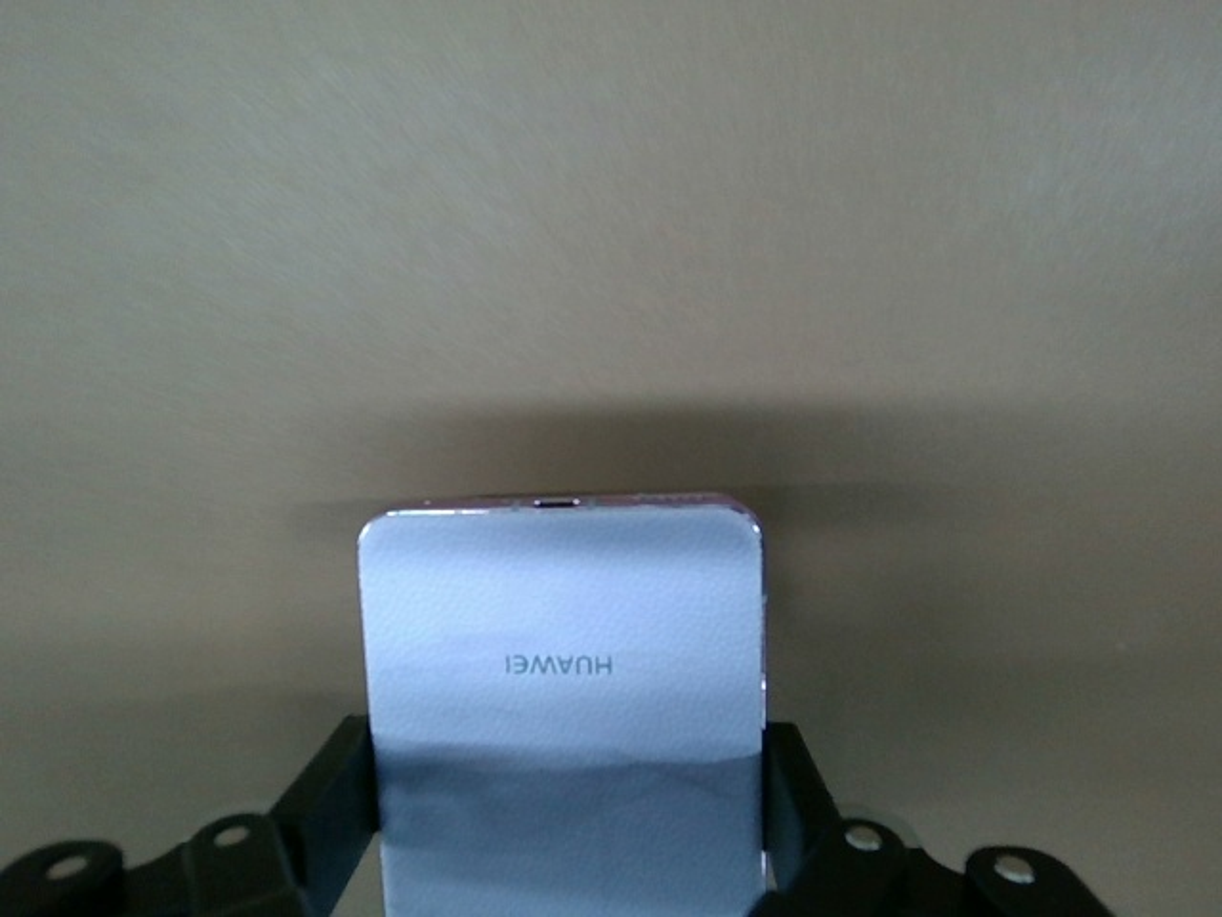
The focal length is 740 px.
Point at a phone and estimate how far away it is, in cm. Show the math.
Pixel: (566, 644)
Edges: (371, 710), (765, 704)
Apparent size = sqrt((765 - 371)^2 + (710 - 704)^2) = 394 px
Real size ≈ 7.4 cm
Depth = focal length * real size / apparent size = 740 * 7.4 / 394 = 13.9 cm
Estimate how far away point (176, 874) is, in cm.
10.4
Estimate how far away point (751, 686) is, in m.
0.14
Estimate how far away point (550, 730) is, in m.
0.14
